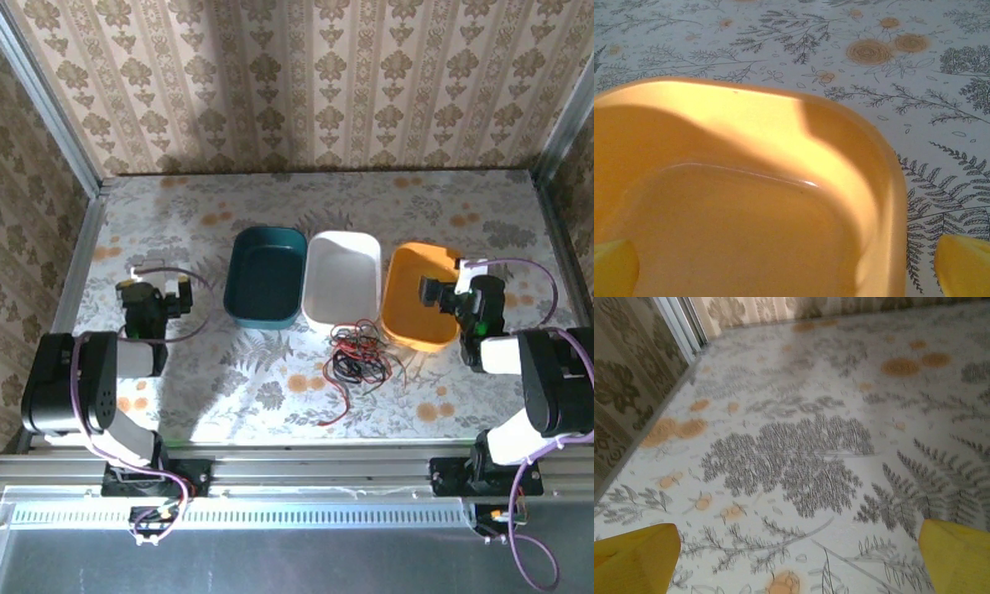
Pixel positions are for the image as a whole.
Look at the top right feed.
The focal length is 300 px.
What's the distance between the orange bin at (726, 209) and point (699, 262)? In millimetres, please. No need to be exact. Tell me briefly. About 32 millimetres, straight-line.
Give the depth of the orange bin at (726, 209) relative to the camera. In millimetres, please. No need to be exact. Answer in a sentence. That's 176 millimetres.
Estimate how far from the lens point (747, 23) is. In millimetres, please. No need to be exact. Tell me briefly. Depth: 313 millimetres.
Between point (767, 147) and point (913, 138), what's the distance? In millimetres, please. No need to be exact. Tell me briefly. Estimated: 103 millimetres.
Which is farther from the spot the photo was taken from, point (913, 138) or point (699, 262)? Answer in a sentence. Point (913, 138) is more distant.
